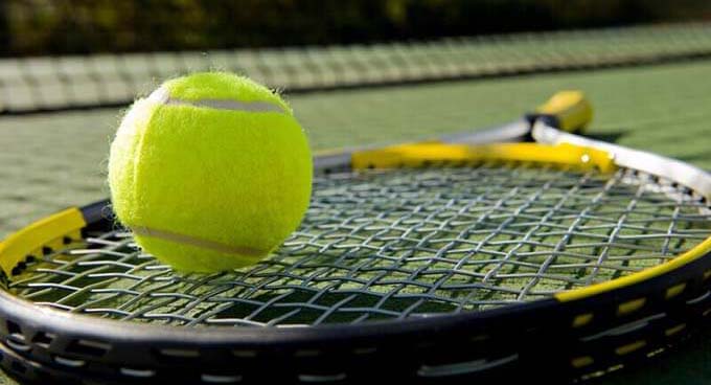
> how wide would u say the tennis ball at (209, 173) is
About 7 cm
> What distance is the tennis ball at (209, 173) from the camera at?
About 43 cm
